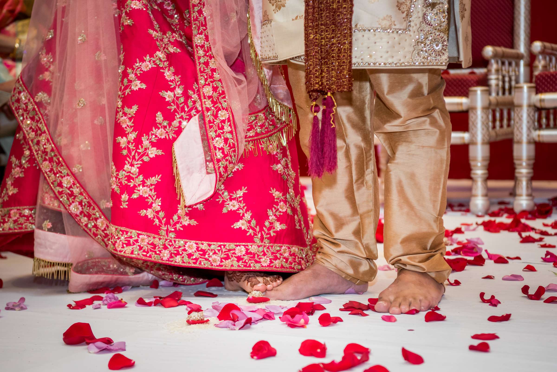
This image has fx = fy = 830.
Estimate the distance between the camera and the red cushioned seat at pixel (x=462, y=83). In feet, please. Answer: About 11 ft
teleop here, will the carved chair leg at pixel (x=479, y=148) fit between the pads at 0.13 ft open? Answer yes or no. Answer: No
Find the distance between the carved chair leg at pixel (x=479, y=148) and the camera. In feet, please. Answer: About 10 ft
